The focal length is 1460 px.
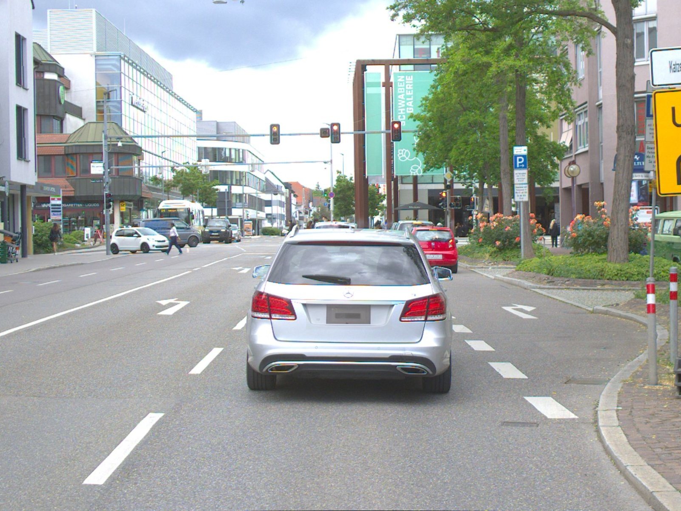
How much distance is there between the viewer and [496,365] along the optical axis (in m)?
16.1

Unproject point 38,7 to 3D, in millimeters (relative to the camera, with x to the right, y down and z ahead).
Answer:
(-13579, -11081, 65643)

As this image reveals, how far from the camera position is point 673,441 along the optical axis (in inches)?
402

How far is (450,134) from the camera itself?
63.7 metres

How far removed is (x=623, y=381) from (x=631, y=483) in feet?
19.3

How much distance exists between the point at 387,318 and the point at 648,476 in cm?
369

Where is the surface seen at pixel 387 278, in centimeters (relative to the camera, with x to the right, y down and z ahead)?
(40, 19, 1215)

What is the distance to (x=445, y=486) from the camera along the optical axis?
872 centimetres

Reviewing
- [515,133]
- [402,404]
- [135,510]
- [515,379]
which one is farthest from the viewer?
[515,133]

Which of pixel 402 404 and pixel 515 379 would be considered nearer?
pixel 402 404

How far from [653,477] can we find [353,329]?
3.83 m

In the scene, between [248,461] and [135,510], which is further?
[248,461]

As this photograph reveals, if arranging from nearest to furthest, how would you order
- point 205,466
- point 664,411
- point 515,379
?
1. point 205,466
2. point 664,411
3. point 515,379

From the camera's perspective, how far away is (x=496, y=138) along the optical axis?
2363 inches

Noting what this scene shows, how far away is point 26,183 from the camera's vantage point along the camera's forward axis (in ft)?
220

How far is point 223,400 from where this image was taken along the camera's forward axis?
41.6 ft

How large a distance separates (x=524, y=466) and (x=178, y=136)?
65482 mm

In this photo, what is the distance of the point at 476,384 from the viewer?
1412 cm

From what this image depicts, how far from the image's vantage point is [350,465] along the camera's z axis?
30.8 feet

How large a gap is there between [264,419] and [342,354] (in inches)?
33.7

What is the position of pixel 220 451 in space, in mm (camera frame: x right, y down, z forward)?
(-807, 1307, 9815)

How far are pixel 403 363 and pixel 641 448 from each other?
2544mm
